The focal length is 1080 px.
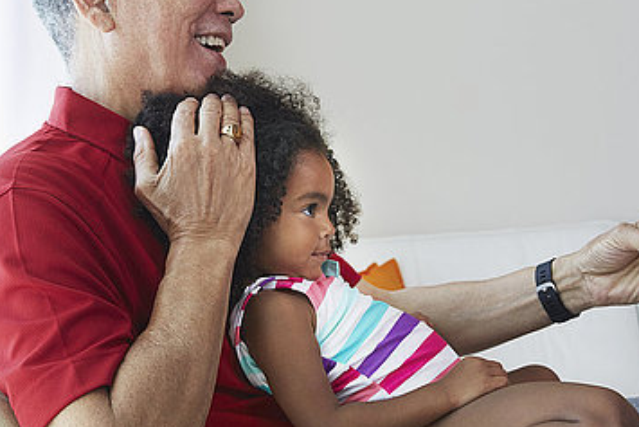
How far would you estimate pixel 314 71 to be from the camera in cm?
331

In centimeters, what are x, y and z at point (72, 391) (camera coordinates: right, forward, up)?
(-22, 96, -16)

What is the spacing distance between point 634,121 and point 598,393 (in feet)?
7.88

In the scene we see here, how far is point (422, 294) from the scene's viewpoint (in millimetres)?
1700

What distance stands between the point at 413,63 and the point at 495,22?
0.98 feet

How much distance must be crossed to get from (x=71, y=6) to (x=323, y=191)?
41 cm

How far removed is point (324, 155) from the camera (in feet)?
4.75

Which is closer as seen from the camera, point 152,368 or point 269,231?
point 152,368

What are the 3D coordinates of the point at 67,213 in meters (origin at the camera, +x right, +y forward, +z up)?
(-0.26, 1.11, 0.00)

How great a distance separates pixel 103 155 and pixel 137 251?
0.46 feet

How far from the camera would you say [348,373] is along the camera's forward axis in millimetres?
1315

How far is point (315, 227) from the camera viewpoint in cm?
140

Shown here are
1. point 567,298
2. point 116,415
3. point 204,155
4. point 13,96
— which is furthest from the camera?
point 13,96

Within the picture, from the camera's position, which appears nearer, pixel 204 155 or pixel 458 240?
pixel 204 155

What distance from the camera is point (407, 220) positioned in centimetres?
335

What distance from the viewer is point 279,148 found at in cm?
138

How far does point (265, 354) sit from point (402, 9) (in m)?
2.25

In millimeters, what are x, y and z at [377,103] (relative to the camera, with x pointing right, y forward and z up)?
(178, 3329, 340)

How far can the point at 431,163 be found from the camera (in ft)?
11.0

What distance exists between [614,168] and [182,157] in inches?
97.2

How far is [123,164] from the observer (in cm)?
129

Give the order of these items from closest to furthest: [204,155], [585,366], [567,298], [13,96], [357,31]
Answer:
[204,155], [567,298], [13,96], [585,366], [357,31]
